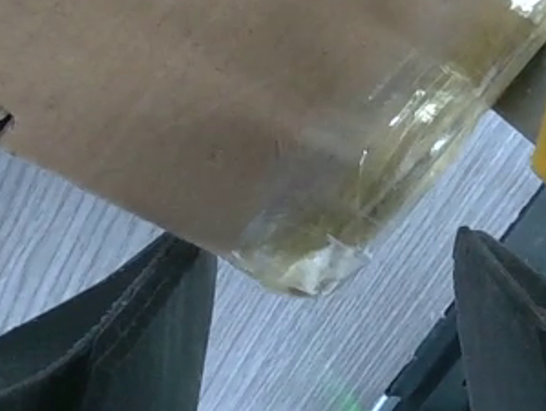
In this image, the depth of the spot at 411,86 is roughly 4.6 in.
Straight-line distance, the spot at 117,262 to the spot at 324,269: 3.2 in.
The spot at 110,344 lies at a distance from the spot at 367,196 of about 2.2 in.
